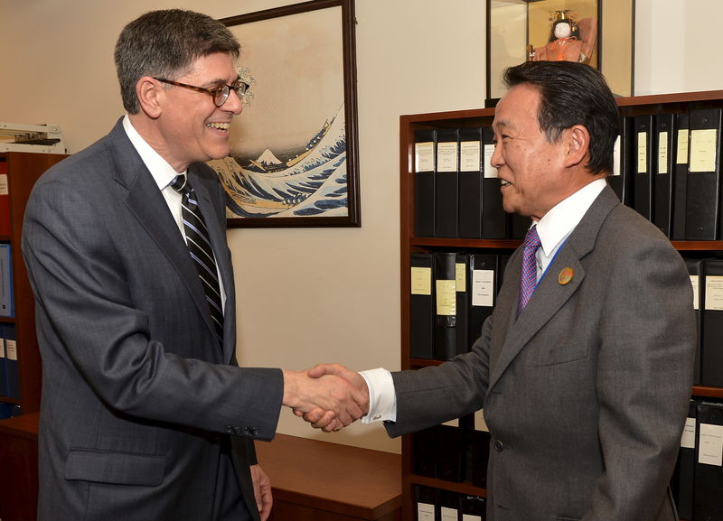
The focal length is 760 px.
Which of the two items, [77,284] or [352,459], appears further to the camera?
[352,459]

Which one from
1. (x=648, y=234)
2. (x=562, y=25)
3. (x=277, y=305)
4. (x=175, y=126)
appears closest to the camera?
(x=648, y=234)

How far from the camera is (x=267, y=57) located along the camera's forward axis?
3.44 m

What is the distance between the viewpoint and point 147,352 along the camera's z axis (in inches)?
63.9

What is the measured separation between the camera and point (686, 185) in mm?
2193

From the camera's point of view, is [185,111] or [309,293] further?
[309,293]

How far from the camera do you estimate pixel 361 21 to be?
3.16 m

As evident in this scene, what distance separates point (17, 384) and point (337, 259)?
77.7 inches

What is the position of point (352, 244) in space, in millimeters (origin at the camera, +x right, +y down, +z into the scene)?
(-41, -71, 3285)

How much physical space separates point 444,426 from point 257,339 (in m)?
1.27

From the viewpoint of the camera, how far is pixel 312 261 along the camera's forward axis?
342 centimetres

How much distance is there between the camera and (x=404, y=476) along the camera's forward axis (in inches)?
108

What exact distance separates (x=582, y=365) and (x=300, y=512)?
5.35 feet

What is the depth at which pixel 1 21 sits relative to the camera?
4691mm

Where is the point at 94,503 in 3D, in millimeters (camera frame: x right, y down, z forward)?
(-576, 524, 1632)

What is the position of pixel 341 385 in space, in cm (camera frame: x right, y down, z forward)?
(-6, 34, 205)

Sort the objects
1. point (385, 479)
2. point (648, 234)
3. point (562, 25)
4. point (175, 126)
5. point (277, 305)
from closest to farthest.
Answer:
point (648, 234), point (175, 126), point (562, 25), point (385, 479), point (277, 305)

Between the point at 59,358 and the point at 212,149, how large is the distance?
0.63 meters

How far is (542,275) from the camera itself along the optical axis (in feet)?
5.47

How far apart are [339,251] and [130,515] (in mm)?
1819

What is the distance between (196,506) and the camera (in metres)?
1.80

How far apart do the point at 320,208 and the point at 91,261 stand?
1.81 metres
